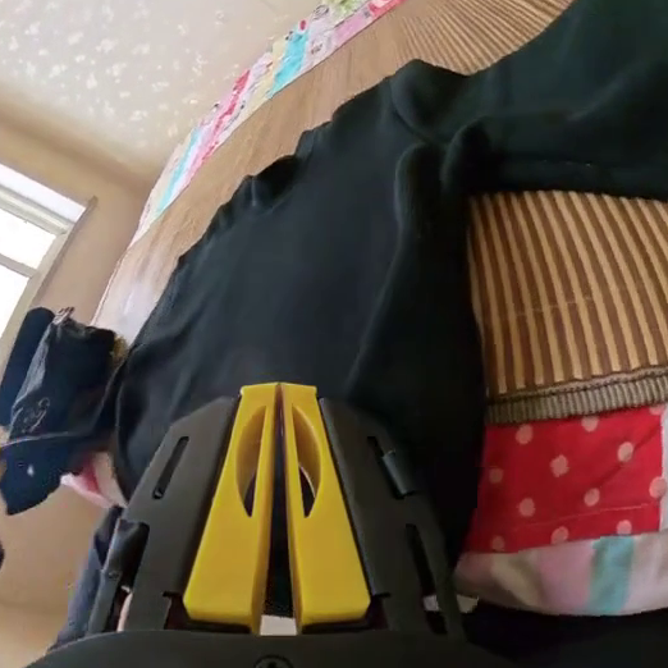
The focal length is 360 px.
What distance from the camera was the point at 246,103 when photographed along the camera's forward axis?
112.5 cm

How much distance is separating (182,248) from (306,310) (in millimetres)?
553

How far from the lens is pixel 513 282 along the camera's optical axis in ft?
0.65

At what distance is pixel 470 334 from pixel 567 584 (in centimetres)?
14.1

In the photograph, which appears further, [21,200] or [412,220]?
[21,200]

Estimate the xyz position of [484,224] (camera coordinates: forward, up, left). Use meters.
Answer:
(0.232, 0.075, -0.102)

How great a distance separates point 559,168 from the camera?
195 mm

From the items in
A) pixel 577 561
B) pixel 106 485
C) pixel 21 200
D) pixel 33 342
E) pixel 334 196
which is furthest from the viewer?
pixel 21 200

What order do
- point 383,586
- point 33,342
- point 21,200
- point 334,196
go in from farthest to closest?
1. point 21,200
2. point 33,342
3. point 334,196
4. point 383,586

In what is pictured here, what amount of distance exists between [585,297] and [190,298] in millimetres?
482

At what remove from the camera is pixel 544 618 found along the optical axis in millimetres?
159

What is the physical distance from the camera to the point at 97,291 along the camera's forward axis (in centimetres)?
186.4

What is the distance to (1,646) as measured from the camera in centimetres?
78.1

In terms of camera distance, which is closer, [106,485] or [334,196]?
[334,196]

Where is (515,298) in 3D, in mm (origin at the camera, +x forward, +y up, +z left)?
(192, 22, -102)

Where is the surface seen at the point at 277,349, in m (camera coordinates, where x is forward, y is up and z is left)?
(0.308, -0.013, 0.049)

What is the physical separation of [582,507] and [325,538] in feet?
0.47

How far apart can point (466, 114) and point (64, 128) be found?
2.60 metres

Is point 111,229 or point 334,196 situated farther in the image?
point 111,229

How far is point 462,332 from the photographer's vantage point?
181 mm

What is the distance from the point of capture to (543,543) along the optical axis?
0.465ft

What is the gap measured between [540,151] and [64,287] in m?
2.30

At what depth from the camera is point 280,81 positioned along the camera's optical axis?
95.4 centimetres
